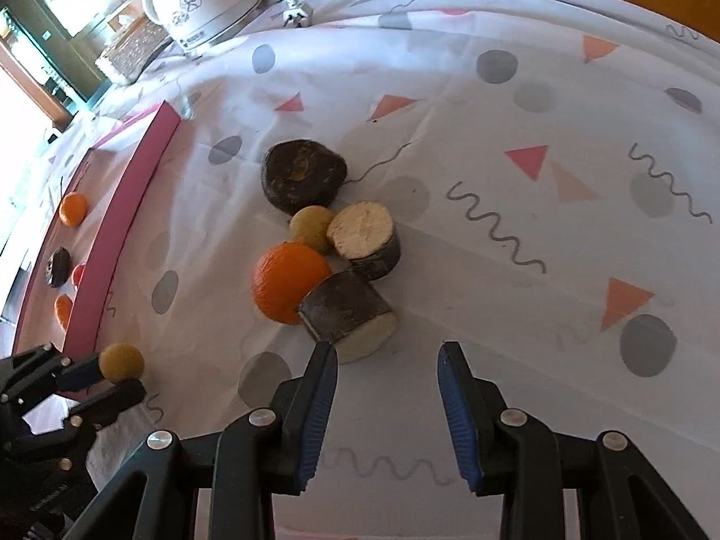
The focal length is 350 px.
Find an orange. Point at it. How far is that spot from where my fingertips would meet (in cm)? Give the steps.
Where the fingertips would meet: at (388, 354), depth ≈ 12.9 cm
Orange: at (288, 270), depth ≈ 15.0 cm
Forward = object depth - fingertip depth = 15.0 - 12.9 = 2.1 cm
Right of the fingertips ≈ -4.4 cm
Down from the fingertips ≈ -3.1 cm
Total distance = sqrt(forward^2 + right^2 + down^2) = sqrt(2.1^2 + (-4.4)^2 + (-3.1)^2) = 5.8 cm
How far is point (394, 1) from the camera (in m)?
0.296
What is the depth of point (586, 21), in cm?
20.4
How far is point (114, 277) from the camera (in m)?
0.229
